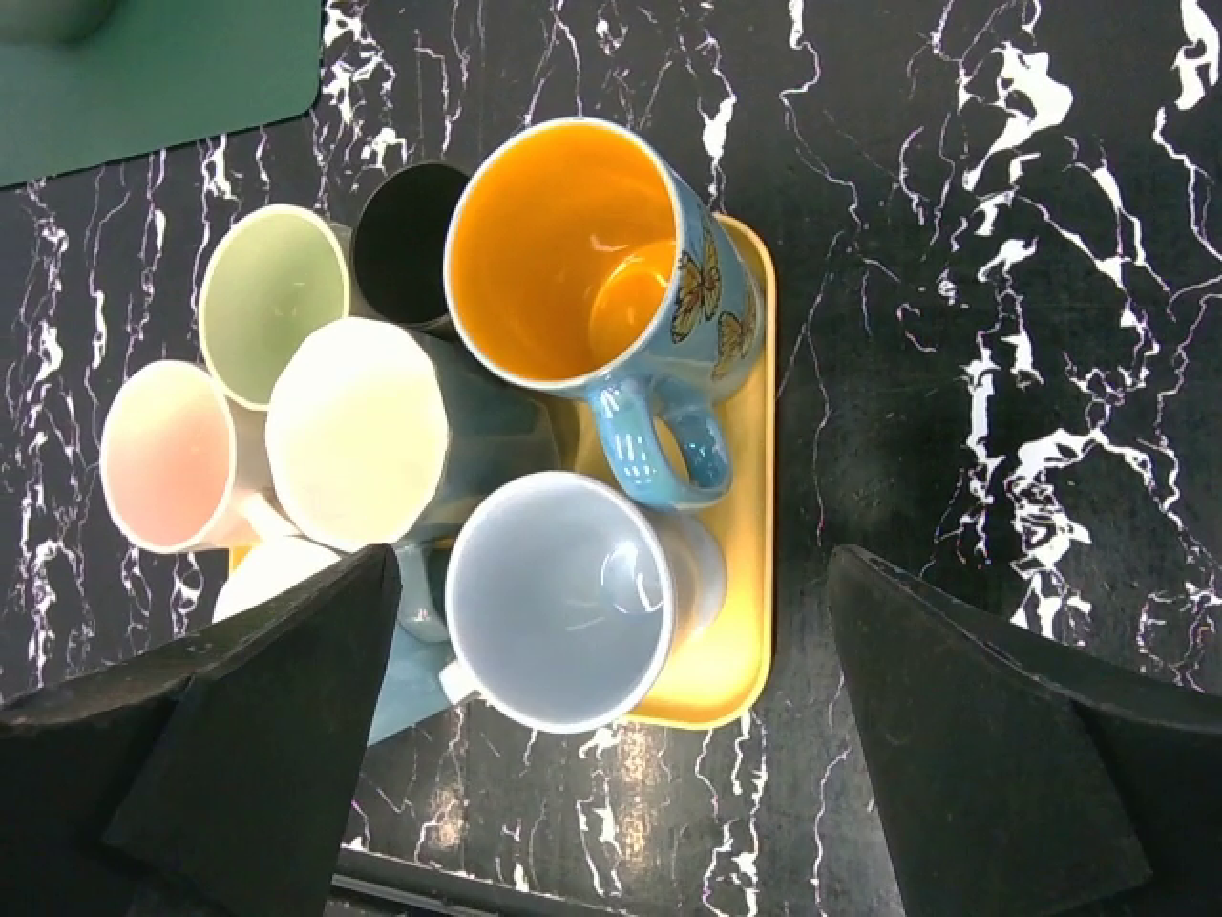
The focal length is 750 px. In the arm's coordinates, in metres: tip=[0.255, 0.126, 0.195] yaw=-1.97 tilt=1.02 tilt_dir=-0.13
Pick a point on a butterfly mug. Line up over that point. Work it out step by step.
Butterfly mug: at (573, 258)
Spot straight below the gripper: (791, 547)
Error right in the picture ~ -0.072 m
Error up in the picture ~ 0.117 m
Picture right, in the arm's axes = (cos(yaw), sin(yaw)) = (cos(-1.97), sin(-1.97)) = (-0.389, -0.921)
Picture up, in the arm's axes = (-sin(yaw), cos(yaw)) = (0.921, -0.389)
Move = error right * picture right + error up * picture up = -0.072 * (-0.389, -0.921) + 0.117 * (0.921, -0.389) = (0.136, 0.021) m
Target = tip + move = (0.255, 0.126) + (0.136, 0.021) = (0.391, 0.147) m
Length of the move = sqrt(0.136**2 + 0.021**2) = 0.138 m
Lined up before moving (within 0.02 m)? 0.138 >= 0.02, so no
